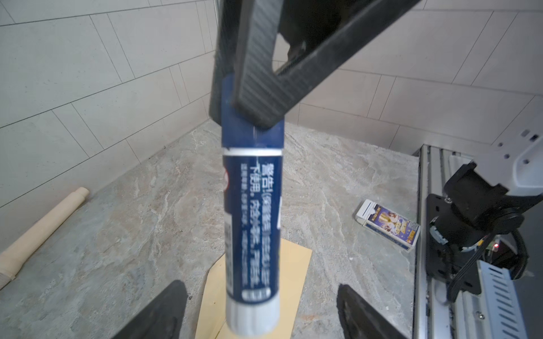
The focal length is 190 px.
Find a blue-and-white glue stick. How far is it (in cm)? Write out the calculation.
Pixel: (251, 145)
Edges: (224, 205), (280, 205)
Size in the image = 280 - 224 = 56 px
True size ≈ 2.2 cm
Depth = focal length * true size / size in the image = 190 * 2.2 / 56 = 7.5 cm
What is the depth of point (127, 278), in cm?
35.3
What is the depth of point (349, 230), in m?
0.40
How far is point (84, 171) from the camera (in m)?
0.49
